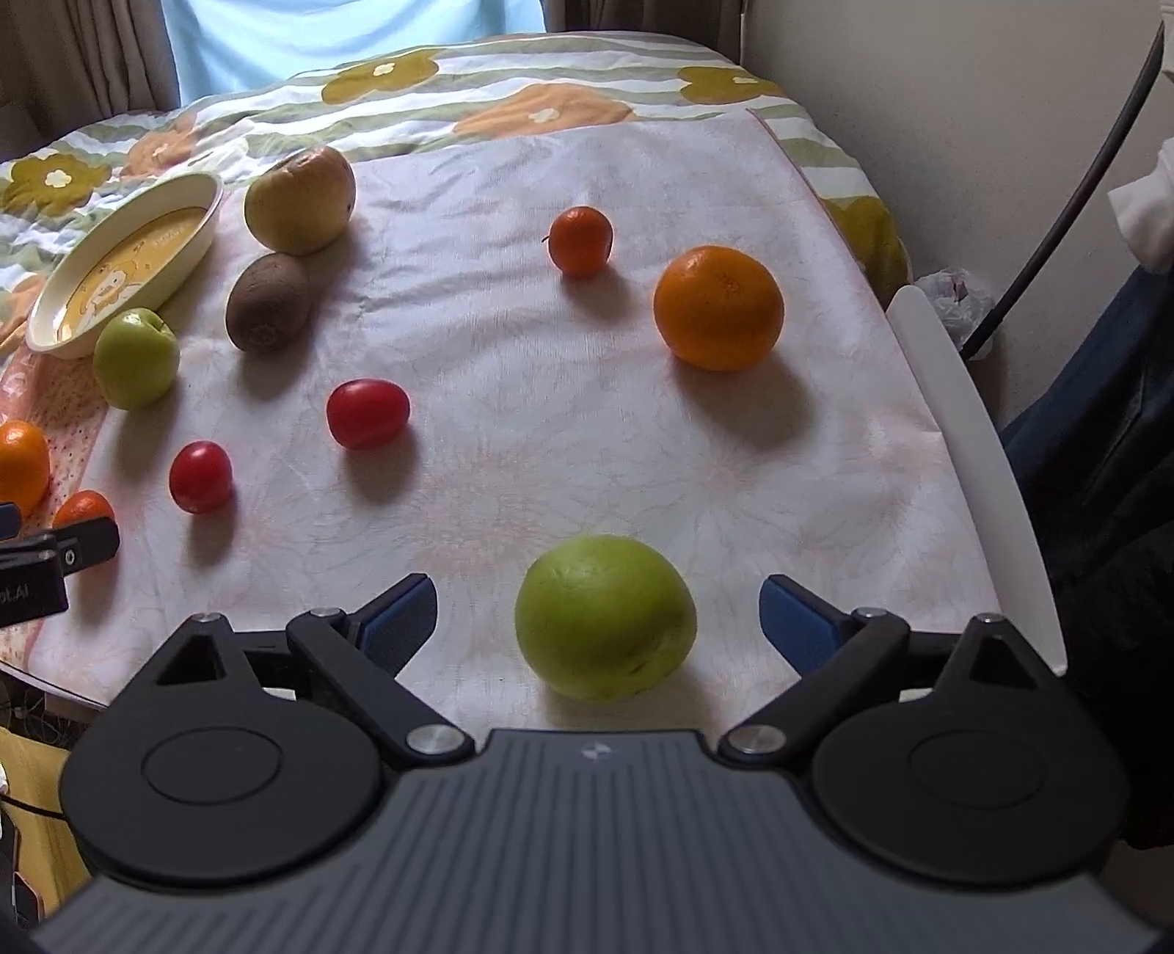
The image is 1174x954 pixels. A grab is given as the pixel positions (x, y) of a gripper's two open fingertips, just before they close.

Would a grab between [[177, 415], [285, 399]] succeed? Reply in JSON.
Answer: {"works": false, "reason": "misses"}

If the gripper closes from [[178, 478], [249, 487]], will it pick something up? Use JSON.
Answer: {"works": true}

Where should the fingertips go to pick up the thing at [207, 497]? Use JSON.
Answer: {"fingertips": [[175, 534], [246, 441]]}

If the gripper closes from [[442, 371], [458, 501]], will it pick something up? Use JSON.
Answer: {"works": false, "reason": "misses"}

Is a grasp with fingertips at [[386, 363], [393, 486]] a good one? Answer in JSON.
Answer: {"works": true}

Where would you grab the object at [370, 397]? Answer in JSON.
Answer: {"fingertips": [[318, 429], [432, 415]]}

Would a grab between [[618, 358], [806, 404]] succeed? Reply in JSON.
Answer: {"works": false, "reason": "slips"}

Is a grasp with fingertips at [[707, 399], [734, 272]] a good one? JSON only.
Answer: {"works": true}

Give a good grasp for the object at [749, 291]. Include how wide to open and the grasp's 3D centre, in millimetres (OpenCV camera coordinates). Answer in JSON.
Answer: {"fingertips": [[624, 312], [801, 349]], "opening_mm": 84, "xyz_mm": [56, -56, 243]}

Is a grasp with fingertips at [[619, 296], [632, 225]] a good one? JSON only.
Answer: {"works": false, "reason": "slips"}

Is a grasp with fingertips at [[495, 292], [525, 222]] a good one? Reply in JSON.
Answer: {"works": false, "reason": "misses"}

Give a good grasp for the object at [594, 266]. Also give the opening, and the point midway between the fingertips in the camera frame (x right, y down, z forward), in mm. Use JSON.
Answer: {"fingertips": [[519, 250], [645, 257]], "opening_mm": 68, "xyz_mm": [-6, -106, 282]}

